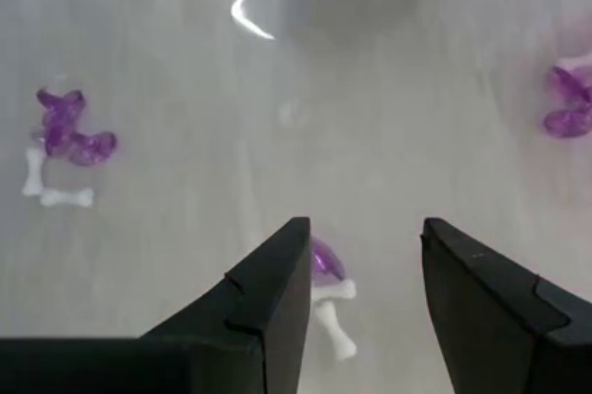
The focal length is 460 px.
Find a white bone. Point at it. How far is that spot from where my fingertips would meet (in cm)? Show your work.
Where the fingertips would meet: at (377, 244), depth ≈ 10.9 cm
White bone: at (325, 311), depth ≈ 20.4 cm
Forward = object depth − fingertip depth = 20.4 − 10.9 = 9.5 cm
Right of the fingertips ≈ -1.4 cm
Down from the fingertips ≈ 4.6 cm
Total distance = √(forward² + right² + down²) = √(9.5² + (-1.4)² + 4.6²) = 10.6 cm
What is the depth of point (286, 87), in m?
0.236
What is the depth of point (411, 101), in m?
0.230
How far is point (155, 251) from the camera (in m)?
0.215
